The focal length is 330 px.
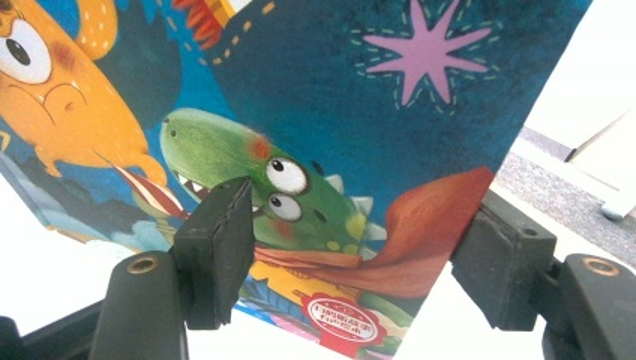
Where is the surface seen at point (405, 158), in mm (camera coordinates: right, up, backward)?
(18, 4, -68)

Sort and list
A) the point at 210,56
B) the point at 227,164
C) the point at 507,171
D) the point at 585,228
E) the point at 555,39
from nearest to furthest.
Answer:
the point at 555,39, the point at 210,56, the point at 227,164, the point at 585,228, the point at 507,171

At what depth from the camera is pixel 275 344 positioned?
0.24m

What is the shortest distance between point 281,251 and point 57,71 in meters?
0.09

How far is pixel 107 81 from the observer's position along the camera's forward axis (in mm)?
88

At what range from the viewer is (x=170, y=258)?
0.07 m

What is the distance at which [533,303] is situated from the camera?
0.07m

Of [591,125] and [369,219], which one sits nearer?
[369,219]

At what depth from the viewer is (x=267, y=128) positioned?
7.7 centimetres

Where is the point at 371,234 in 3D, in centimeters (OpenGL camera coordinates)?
(1.4, -1.5, -8.6)

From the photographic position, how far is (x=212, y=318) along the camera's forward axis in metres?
0.07

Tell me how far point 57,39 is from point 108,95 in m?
0.02

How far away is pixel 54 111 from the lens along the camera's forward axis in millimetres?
113

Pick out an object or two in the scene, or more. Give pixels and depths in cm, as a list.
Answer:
- red seal (341, 318): 13.7 cm

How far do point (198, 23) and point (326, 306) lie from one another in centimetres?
11.1

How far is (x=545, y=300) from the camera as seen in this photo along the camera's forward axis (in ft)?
0.22

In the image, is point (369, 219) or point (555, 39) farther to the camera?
point (369, 219)
